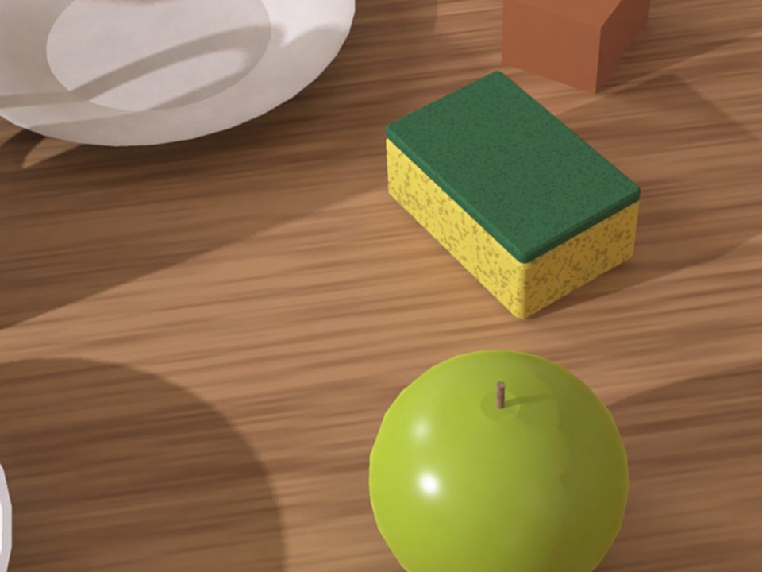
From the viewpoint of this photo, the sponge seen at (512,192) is 56.7cm away.
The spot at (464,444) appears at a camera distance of 44.7cm.
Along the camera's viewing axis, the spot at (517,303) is 56.7cm out.
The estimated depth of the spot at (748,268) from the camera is 58.8cm.
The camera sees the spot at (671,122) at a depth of 64.5cm.
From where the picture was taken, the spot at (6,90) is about 65.3cm away.
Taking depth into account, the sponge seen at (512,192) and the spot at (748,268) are 10.0cm apart.
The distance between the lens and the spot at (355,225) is 61.2cm.
